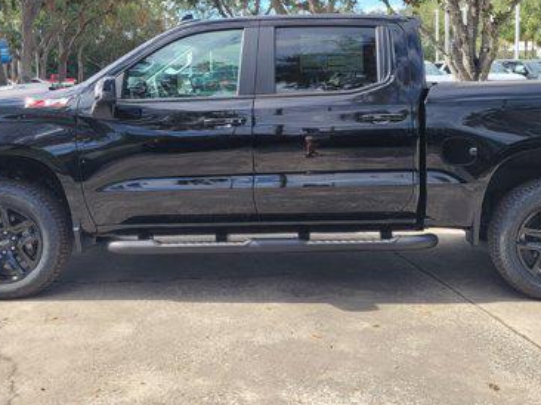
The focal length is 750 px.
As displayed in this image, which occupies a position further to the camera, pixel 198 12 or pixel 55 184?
pixel 198 12

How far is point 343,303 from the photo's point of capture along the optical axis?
17.0 feet

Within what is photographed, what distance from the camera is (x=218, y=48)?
5130 millimetres

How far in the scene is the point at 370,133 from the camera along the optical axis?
4.95 meters

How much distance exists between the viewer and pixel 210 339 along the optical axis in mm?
4593

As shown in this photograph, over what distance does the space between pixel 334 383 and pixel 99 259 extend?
3.17 m

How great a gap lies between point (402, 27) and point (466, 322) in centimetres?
205

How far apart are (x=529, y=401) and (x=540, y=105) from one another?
6.74 feet

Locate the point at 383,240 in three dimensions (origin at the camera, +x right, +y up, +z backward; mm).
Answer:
(782, -259, -5180)

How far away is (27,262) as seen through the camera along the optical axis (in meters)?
5.37

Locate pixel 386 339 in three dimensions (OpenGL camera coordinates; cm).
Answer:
(70, -81, -452)

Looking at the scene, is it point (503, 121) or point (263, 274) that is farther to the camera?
point (263, 274)

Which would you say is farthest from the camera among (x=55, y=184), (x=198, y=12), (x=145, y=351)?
(x=198, y=12)

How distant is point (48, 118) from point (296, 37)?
5.81 feet

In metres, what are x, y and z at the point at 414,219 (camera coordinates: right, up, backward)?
(0.99, -0.12, -5.15)

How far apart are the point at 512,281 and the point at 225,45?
2.55 meters

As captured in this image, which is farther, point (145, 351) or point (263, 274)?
point (263, 274)

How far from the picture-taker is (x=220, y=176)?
5048 millimetres

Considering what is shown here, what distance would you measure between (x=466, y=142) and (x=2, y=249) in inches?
129

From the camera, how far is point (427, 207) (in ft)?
16.6

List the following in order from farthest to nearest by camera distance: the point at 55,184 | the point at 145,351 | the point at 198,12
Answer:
the point at 198,12, the point at 55,184, the point at 145,351

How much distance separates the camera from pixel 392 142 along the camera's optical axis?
4948 mm

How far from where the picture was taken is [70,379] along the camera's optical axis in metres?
4.10
